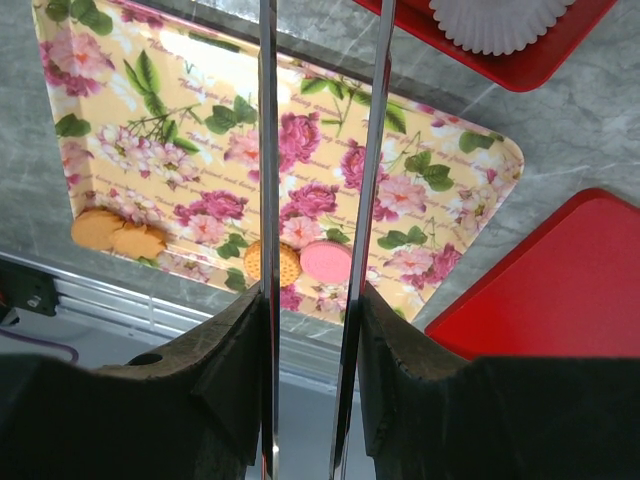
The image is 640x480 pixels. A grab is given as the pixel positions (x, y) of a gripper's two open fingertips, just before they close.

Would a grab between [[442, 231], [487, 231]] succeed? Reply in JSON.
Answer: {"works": true}

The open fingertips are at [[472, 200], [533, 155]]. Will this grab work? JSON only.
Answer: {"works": false, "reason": "slips"}

